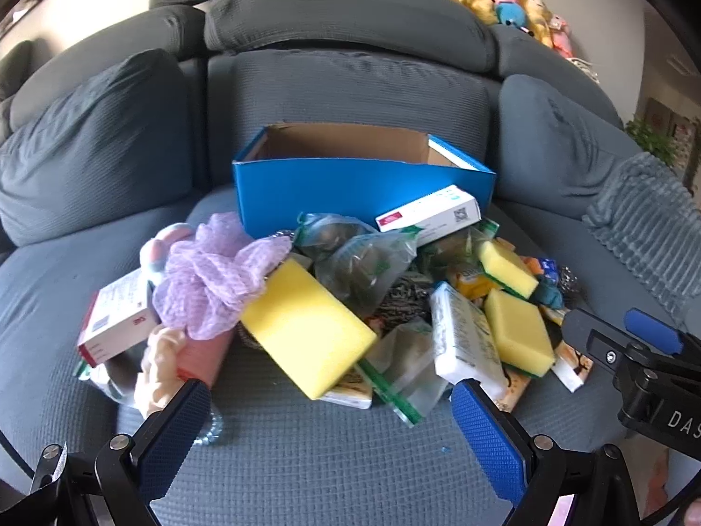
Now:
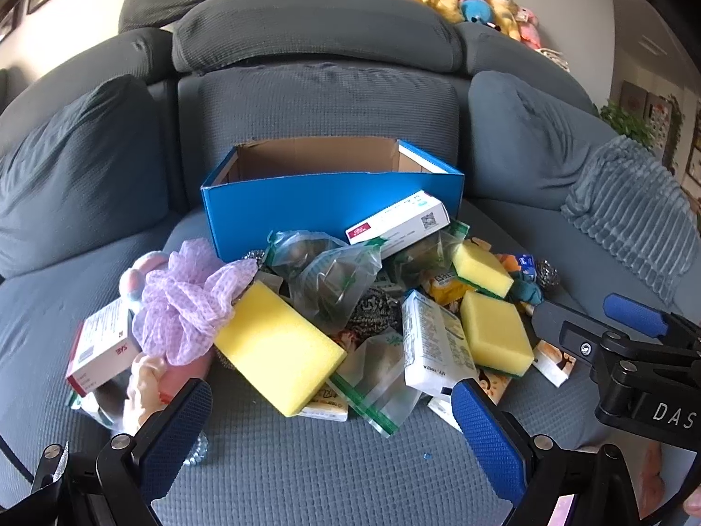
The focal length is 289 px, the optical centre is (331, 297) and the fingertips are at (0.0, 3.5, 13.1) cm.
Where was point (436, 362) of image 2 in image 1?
[467, 354]
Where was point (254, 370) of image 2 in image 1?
[280, 349]
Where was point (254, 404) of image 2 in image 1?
[274, 386]
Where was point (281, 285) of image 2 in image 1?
[309, 266]
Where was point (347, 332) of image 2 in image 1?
[374, 318]
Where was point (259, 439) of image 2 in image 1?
[277, 422]
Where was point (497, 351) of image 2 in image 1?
[521, 350]
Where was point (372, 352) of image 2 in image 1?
[402, 340]
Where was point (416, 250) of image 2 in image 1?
[446, 243]
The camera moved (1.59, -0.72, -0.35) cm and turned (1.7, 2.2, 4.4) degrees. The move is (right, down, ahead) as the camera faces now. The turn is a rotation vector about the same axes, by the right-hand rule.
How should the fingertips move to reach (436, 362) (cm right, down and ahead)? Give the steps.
Same point in image 1: (467, 354)
Lens distortion: too large to triangulate
Estimated depth ~ 17.9 cm
Right of the camera ~ 7.0 cm
Down from the camera ~ 4.3 cm
From the fingertips = (right, down, depth) - fingertips = (7.0, 4.3, 17.9) - (0.0, 3.5, 13.1) = (7.0, 0.8, 4.8) cm
Would closing now pinch that exact spot? no
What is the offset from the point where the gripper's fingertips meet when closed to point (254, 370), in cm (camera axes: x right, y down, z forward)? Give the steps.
Same point in image 1: (280, 349)
Lens distortion: too large to triangulate
Estimated depth ~ 19.4 cm
Right of the camera ~ -5.5 cm
Down from the camera ~ 5.1 cm
From the fingertips = (right, down, depth) - fingertips = (-5.5, 5.1, 19.4) - (0.0, 3.5, 13.1) = (-5.5, 1.6, 6.3) cm
Would closing now pinch that exact spot? no
